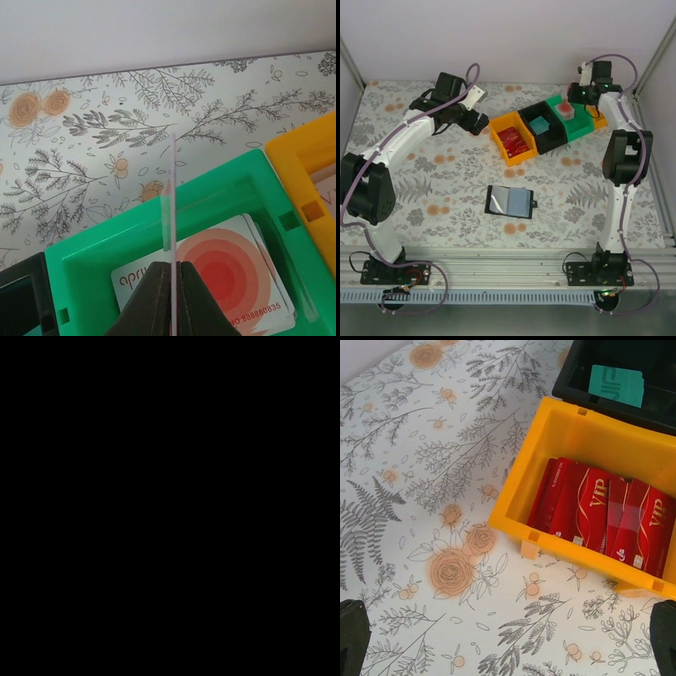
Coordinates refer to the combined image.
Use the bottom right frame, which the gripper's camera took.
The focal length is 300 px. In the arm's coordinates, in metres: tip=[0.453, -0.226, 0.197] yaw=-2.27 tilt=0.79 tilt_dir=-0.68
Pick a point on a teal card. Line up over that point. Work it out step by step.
Teal card: pixel (616, 385)
Where the gripper would land: (517, 617)
Offset right in the picture ≈ 0.112 m
Offset up in the picture ≈ 0.230 m
Picture right, in the arm's axes = (cos(yaw), sin(yaw)) = (cos(-2.27), sin(-2.27)) = (-0.644, -0.765)
Picture up, in the arm's axes = (-sin(yaw), cos(yaw)) = (0.765, -0.644)
Move = offset right × picture right + offset up × picture up = 0.112 × (-0.644, -0.765) + 0.230 × (0.765, -0.644) = (0.104, -0.234) m
Target = tip + move = (0.453, -0.226) + (0.104, -0.234) = (0.557, -0.460) m
Length of the move = √(0.104² + (-0.234)²) = 0.256 m
Lined up already (within 0.02 m)? 0.256 ≥ 0.02, so no
